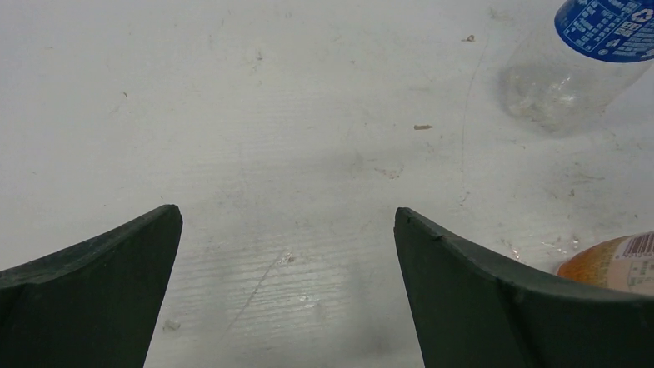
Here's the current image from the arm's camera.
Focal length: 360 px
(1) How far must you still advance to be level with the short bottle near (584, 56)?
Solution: About 0.086m
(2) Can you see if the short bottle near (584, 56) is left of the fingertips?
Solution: No
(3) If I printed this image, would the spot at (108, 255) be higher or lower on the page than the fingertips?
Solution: Lower
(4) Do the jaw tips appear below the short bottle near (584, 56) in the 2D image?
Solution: Yes
